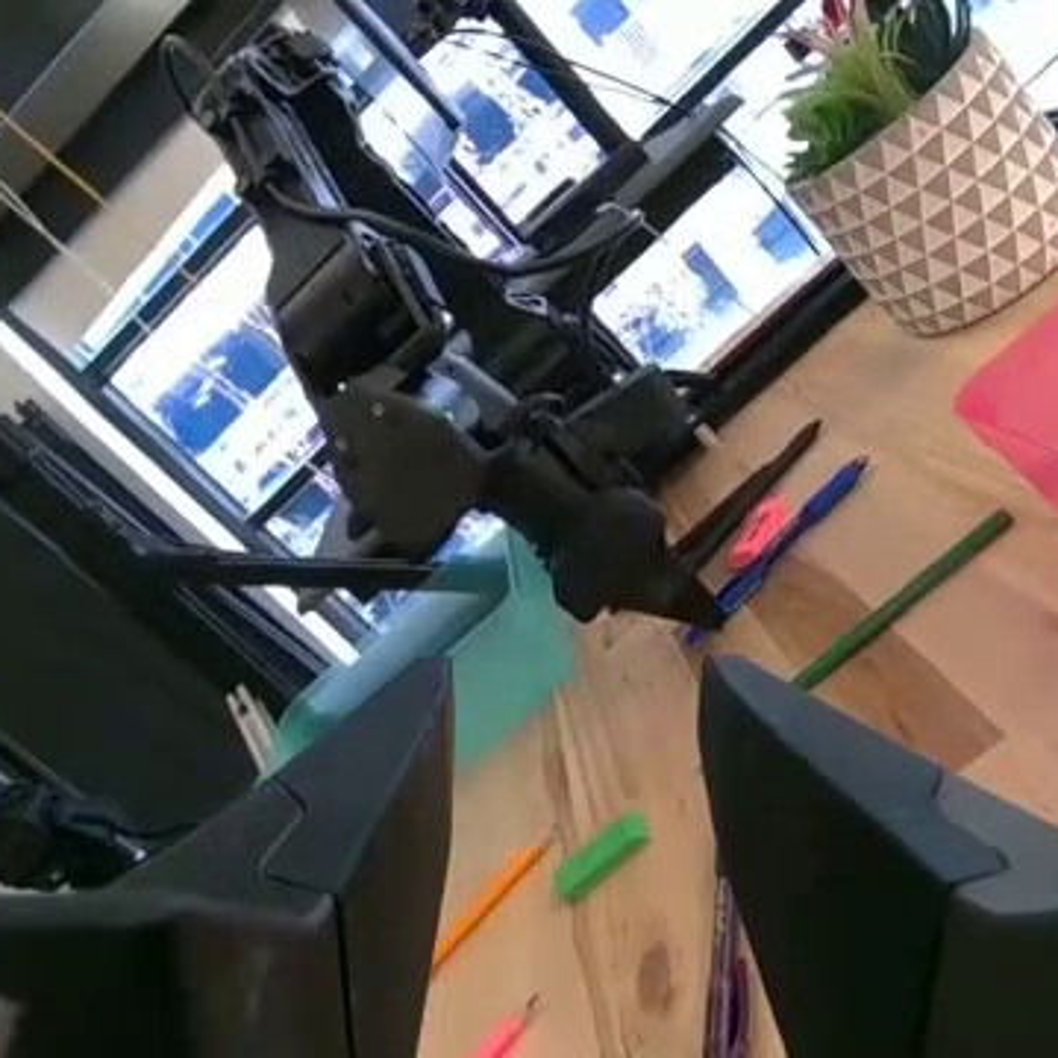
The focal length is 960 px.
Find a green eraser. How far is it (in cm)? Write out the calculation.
Position in the image: (618, 841)
Edges: (560, 890), (643, 821)
Apparent span = sqrt((643 - 560)^2 + (890 - 821)^2) = 108 px
Real span ≈ 4.9 cm
Distance from the camera = focal length * real span / apparent span = 960 * 4.9 / 108 = 43.6 cm
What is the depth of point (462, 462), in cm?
41.0
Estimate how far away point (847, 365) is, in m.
0.667
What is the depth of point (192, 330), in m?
3.472
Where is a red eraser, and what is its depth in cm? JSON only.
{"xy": [768, 518], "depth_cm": 57.3}
